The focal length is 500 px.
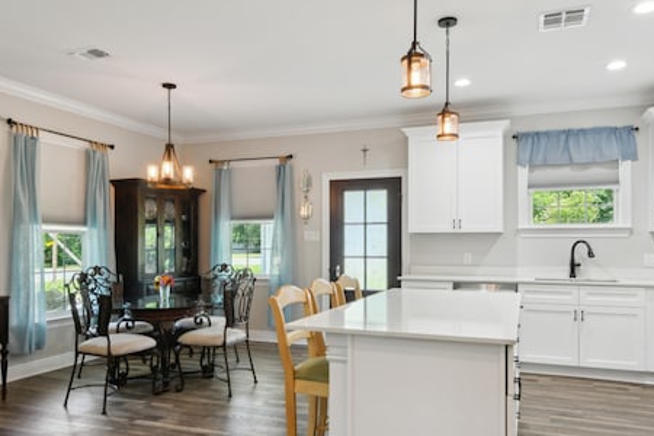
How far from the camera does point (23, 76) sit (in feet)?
14.9

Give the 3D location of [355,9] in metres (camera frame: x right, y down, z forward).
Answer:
(0.18, -1.32, 3.23)

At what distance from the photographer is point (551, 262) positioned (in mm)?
5183

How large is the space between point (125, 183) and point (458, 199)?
12.1ft

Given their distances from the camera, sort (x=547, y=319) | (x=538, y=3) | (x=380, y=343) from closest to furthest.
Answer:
1. (x=380, y=343)
2. (x=538, y=3)
3. (x=547, y=319)

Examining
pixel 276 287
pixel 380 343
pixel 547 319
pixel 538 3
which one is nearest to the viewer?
pixel 380 343

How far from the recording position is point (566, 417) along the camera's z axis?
3.56 m

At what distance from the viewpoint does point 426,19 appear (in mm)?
3331

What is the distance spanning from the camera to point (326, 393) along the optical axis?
7.93 feet

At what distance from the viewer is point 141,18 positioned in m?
3.37

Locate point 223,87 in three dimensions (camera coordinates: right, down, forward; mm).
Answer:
(-982, -1229, 4817)

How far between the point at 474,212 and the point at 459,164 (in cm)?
53

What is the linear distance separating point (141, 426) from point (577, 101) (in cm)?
495

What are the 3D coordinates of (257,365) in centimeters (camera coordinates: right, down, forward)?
(-71, 153, 514)

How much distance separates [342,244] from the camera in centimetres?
611

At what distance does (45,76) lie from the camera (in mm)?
4525

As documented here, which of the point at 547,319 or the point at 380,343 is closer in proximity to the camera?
the point at 380,343

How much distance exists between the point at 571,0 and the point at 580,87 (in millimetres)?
1886

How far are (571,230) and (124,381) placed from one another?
4.62 metres

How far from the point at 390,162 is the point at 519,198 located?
59.4 inches

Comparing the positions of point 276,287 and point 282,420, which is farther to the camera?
point 276,287

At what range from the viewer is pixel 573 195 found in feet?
17.0

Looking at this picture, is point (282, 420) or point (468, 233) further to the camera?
point (468, 233)
